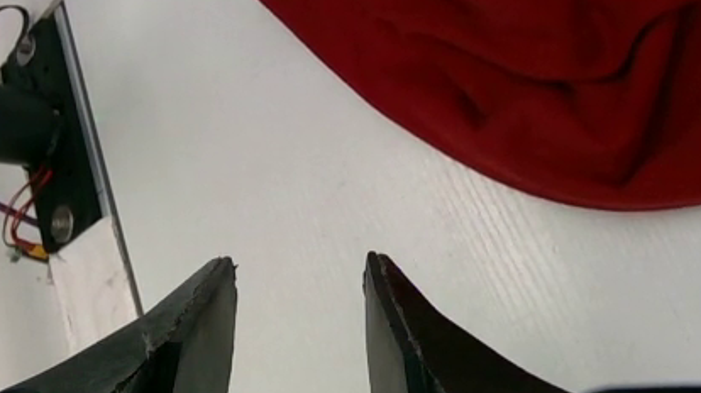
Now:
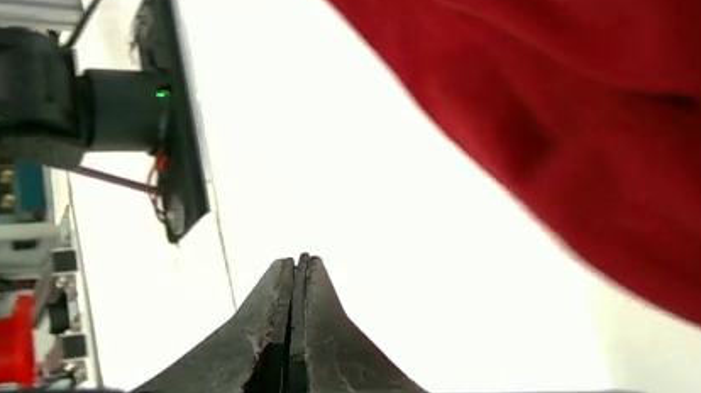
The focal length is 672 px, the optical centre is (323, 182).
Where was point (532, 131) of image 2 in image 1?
[473, 104]
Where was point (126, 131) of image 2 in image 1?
[19, 140]
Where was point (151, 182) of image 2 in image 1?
[15, 204]
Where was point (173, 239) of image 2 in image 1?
[54, 248]
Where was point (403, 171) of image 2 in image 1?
[346, 154]
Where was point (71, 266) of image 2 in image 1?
out of view
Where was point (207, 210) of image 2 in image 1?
[101, 217]
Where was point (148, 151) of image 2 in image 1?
[27, 167]
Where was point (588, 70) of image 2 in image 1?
[522, 59]
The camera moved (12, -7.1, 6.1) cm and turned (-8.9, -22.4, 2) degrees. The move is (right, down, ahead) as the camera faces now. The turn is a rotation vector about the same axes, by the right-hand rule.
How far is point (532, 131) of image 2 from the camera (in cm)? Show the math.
Same point in image 1: (473, 104)
Lens distortion: small
With the camera's turn undone = (473, 104) rotated by (8.9, 22.4, -2) degrees = (800, -44)
Disparity in x = 800 - 532 = 268 px
Pixels from centre = 800 - 323 = 477 px
Depth = (focal length * move right - pixels from centre * move ahead) / disparity = (672 * 12 - 477 * 6.1) / 268 = (8064 - 2909.7) / 268 = 5154.3 / 268 = 19.2 cm
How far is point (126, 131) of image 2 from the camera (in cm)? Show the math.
Same point in image 1: (19, 140)
Lens distortion: small
With the camera's turn undone = (19, 140) rotated by (8.9, 22.4, -2) degrees = (295, 46)
Disparity in x = 295 - 126 = 169 px
Pixels from centre = 295 - 323 = -28 px
Depth = (focal length * move right - pixels from centre * move ahead) / disparity = (672 * 12 - (-28) * 6.1) / 169 = (8064 - (-170.8)) / 169 = 8234.8 / 169 = 48.7 cm
